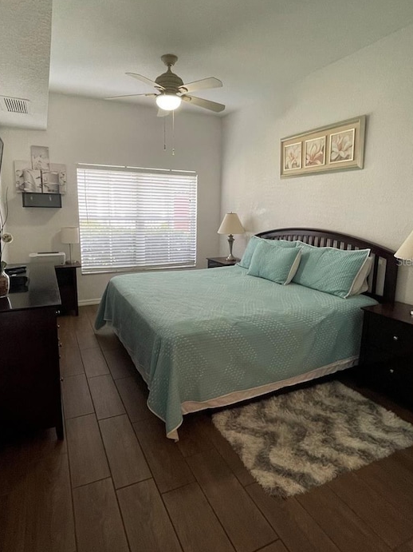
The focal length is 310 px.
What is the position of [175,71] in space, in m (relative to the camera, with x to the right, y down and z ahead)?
(-0.34, -2.16, 3.17)

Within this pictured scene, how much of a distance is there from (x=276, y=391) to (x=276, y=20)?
2.85 m

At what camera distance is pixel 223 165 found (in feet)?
16.6

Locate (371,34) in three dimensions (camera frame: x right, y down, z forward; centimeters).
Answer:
(140, -205, 261)

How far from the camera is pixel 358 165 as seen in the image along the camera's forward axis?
2.98 meters

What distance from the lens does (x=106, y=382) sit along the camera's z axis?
102 inches

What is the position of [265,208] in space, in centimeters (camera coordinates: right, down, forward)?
(80, -93, 427)

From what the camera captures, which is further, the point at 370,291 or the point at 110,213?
the point at 110,213

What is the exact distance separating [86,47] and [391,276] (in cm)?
338

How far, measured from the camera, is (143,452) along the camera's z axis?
1877mm

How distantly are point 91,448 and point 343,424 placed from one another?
5.26 feet

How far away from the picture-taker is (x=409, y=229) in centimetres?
265

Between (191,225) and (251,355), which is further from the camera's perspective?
(191,225)

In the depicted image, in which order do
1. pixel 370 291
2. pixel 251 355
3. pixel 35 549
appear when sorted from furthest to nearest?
pixel 370 291, pixel 251 355, pixel 35 549

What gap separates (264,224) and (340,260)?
156 cm

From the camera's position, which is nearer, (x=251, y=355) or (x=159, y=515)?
(x=159, y=515)

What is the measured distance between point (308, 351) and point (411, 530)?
43.1 inches

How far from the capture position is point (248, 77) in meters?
3.40

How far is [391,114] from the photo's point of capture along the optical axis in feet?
8.83

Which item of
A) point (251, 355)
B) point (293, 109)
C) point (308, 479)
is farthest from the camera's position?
point (293, 109)

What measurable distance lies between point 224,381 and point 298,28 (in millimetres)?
2803

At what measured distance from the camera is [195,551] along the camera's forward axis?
1363 mm

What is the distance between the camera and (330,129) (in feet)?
10.5
